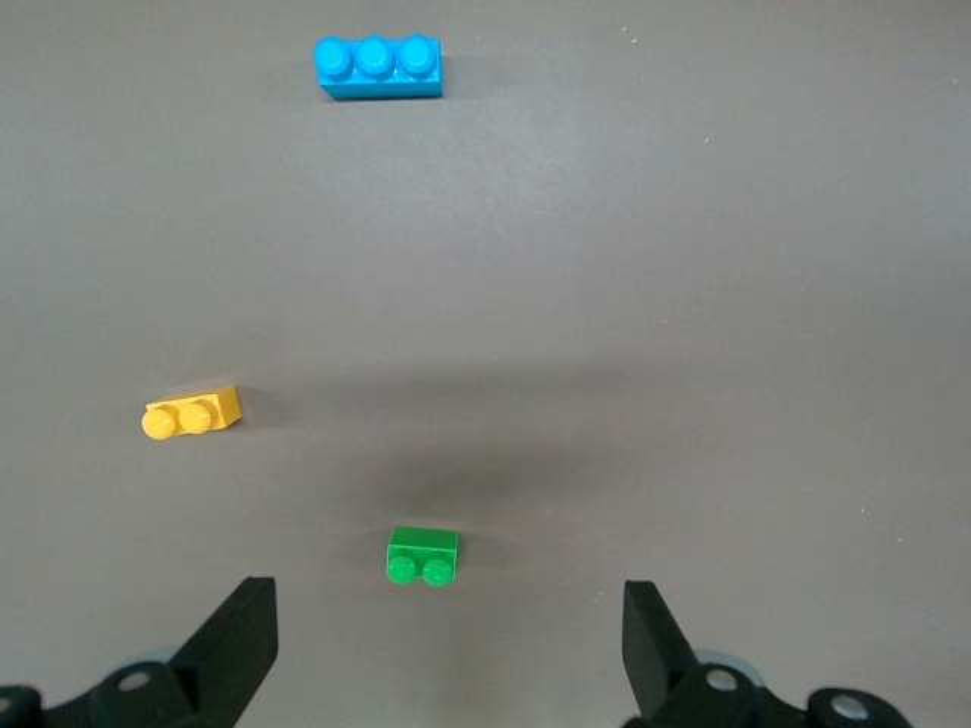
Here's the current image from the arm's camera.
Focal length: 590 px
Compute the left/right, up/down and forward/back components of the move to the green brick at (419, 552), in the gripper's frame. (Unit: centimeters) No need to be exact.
You'd move 5 centimeters left, 13 centimeters down and 35 centimeters forward.
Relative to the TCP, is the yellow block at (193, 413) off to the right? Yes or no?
no
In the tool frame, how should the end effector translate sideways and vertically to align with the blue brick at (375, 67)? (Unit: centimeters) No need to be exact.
The alignment correction needed for the blue brick at (375, 67) in the gripper's own frame is 8 centimeters left and 26 centimeters up.
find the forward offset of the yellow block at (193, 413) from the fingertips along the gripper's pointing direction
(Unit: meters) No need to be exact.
I'd say 0.32 meters.
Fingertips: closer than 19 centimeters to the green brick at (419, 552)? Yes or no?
no
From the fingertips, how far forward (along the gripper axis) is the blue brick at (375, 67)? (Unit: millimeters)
The blue brick at (375, 67): 297 millimeters.
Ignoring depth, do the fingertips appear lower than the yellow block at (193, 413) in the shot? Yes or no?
Yes.
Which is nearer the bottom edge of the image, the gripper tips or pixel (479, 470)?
The gripper tips are closer to the bottom edge than pixel (479, 470).
